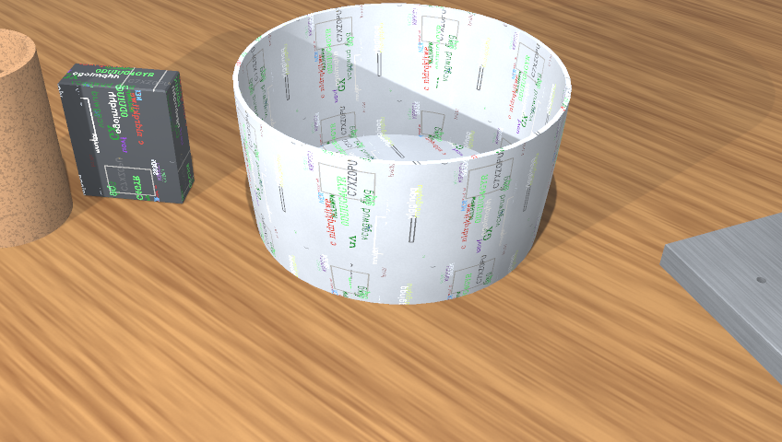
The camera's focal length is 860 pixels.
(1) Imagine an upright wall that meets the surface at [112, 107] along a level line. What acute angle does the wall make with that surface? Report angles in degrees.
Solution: 0°.
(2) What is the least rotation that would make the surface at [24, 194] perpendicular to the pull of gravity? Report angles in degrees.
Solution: 89°.
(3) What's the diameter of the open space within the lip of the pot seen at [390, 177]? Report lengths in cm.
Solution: 15.5 centimetres.
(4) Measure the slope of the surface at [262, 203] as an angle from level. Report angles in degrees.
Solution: 85°.
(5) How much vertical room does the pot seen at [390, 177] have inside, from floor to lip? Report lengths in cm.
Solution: 8.0 centimetres.
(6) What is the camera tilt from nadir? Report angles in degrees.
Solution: 53°.
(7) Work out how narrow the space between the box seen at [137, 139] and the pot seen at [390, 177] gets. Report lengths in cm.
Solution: 3.4 centimetres.
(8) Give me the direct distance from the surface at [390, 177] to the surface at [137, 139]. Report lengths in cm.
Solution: 15.6 centimetres.
